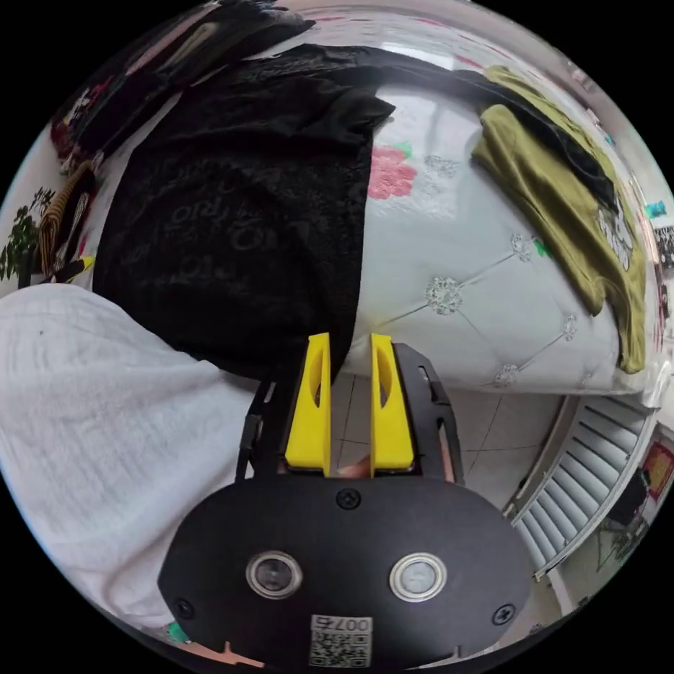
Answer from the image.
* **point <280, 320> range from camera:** 19.1 centimeters
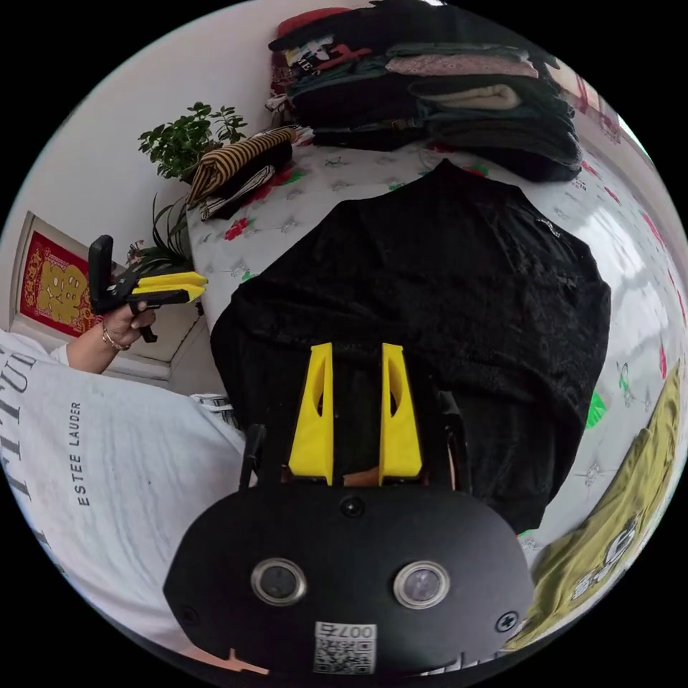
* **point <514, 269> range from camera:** 20.6 centimeters
